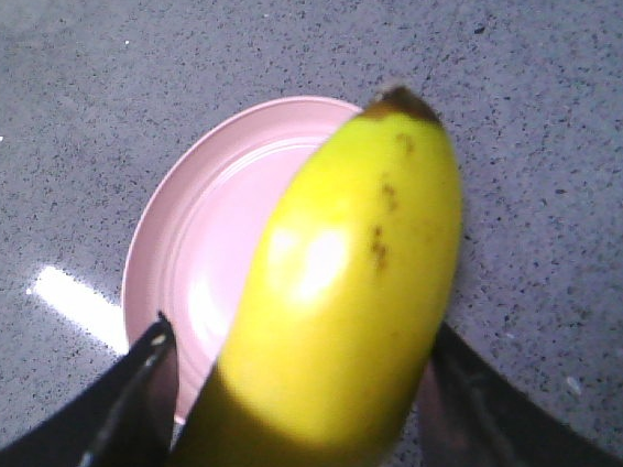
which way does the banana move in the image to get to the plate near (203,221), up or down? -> Up
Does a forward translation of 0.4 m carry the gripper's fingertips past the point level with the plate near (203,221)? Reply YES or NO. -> YES
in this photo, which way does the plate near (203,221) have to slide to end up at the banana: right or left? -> Right
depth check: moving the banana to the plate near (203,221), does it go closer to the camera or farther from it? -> Farther
